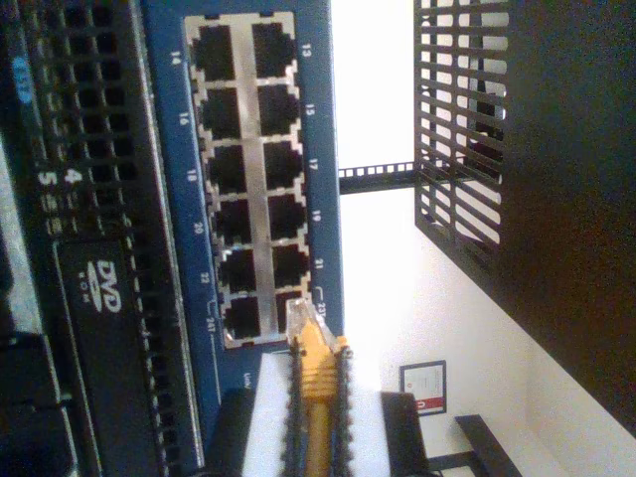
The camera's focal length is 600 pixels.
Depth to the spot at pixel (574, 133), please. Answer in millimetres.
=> 317
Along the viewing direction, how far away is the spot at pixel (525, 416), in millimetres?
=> 3530
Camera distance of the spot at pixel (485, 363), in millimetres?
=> 3334
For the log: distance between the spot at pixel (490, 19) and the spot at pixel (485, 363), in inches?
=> 123.9
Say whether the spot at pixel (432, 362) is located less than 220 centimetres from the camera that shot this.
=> nope
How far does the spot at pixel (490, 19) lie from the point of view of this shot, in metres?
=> 0.400
